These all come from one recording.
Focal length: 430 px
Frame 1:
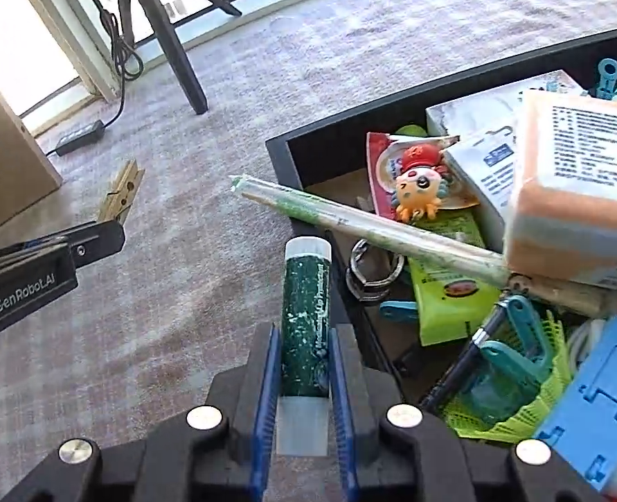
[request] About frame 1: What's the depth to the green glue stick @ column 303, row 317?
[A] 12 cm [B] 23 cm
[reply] [A] 12 cm
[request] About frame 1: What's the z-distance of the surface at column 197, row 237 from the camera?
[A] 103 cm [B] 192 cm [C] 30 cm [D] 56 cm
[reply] [C] 30 cm
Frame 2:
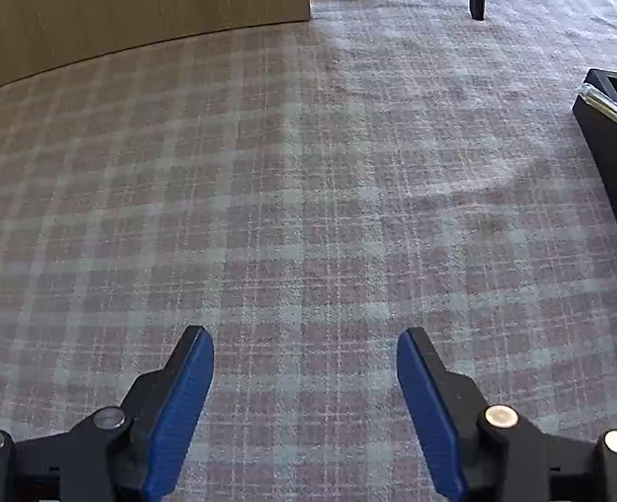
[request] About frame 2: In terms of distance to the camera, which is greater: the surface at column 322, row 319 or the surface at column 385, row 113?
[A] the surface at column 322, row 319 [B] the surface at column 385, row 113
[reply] [B] the surface at column 385, row 113
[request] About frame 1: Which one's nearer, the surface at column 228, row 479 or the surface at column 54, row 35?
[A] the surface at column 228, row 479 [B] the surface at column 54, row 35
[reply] [A] the surface at column 228, row 479
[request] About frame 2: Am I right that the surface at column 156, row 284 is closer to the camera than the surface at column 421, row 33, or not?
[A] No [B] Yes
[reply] [B] Yes
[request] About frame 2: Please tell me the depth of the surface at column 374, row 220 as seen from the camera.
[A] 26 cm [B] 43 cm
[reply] [A] 26 cm
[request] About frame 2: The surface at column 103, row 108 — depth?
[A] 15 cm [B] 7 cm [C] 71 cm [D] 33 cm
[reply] [D] 33 cm
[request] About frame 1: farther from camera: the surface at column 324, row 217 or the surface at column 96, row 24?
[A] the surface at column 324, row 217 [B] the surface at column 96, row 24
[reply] [B] the surface at column 96, row 24
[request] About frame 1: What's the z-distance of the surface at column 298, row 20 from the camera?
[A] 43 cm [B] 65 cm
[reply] [A] 43 cm
